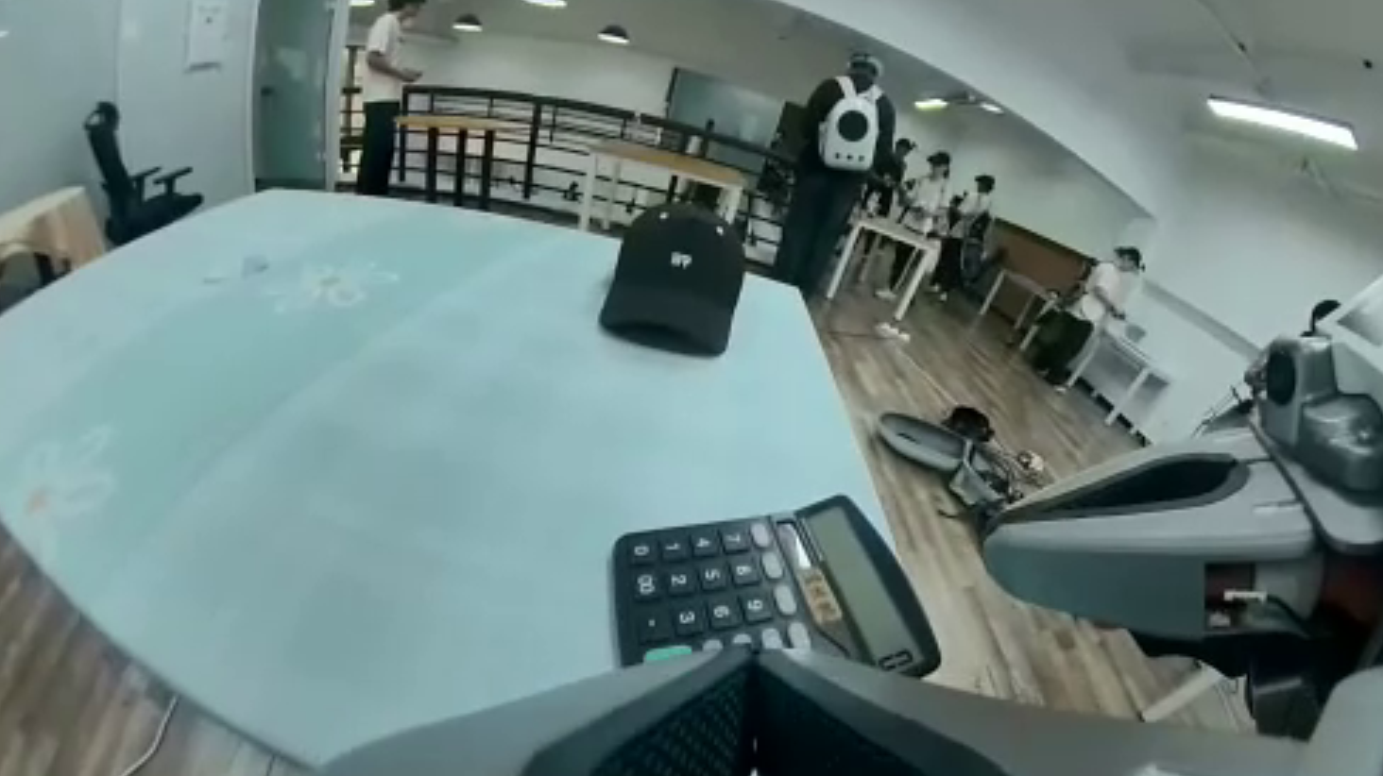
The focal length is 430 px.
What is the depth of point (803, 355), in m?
0.528
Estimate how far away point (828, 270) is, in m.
3.321
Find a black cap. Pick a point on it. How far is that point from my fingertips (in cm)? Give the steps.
Where the fingertips would meet: pixel (781, 634), depth: about 11.0 cm
Black cap: pixel (681, 267), depth: about 44.6 cm
Ahead = object depth - fingertip depth = 44.6 - 11.0 = 33.6 cm
Right of the fingertips: about -8.5 cm
Down from the fingertips: about -24.1 cm
Total distance = sqrt(ahead^2 + right^2 + down^2) = sqrt(33.6^2 + (-8.5)^2 + (-24.1)^2) = 42.2 cm
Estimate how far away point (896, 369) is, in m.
2.663
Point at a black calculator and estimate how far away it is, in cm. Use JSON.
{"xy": [806, 579], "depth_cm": 21.9}
